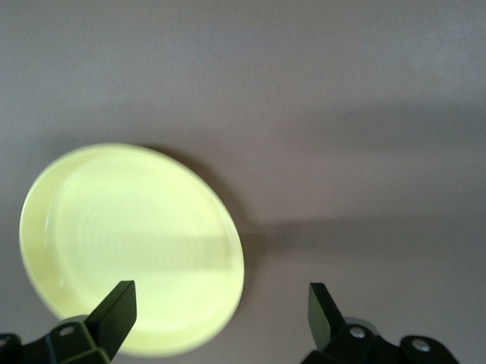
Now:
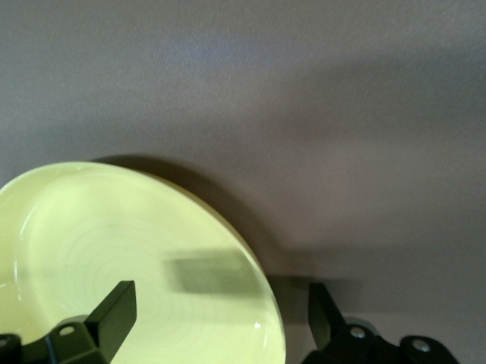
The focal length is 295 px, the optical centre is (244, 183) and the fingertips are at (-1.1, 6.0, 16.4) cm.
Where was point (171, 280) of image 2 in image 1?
[168, 242]
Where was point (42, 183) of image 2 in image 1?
[73, 166]
